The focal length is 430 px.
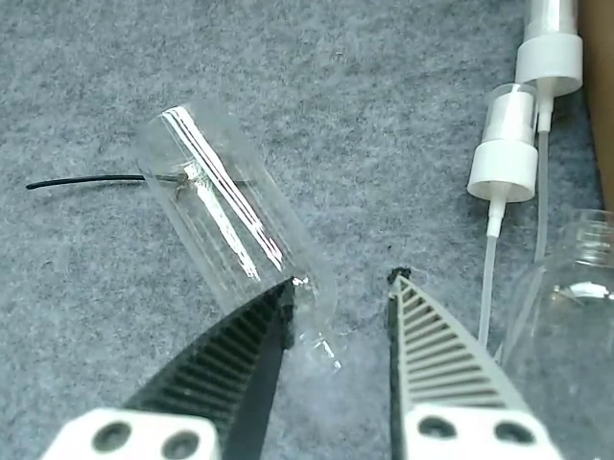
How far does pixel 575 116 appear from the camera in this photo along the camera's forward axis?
171 mm

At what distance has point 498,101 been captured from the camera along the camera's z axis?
0.163m

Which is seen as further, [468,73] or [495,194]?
[468,73]

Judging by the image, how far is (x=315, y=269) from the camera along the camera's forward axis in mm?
178

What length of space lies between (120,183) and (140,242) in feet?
0.102

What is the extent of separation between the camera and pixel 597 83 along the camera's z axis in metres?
0.160

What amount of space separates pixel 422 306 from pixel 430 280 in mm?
54

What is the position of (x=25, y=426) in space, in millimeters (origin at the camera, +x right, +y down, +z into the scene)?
(-123, 86, 189)

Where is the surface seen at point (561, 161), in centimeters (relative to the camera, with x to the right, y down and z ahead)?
(9.9, -2.7, 16.9)

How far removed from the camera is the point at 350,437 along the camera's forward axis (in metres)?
0.164

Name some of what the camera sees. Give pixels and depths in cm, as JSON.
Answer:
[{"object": "bare bottle", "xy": [231, 220], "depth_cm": 18.8}]

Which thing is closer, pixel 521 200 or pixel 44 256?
pixel 521 200

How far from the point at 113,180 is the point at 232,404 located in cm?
15.0

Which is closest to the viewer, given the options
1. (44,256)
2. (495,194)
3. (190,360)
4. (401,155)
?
(190,360)

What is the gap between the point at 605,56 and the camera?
0.497 ft

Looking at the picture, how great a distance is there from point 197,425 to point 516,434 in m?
0.055

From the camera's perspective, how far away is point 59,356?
19.2 centimetres

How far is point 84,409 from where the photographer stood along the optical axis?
18.5 centimetres
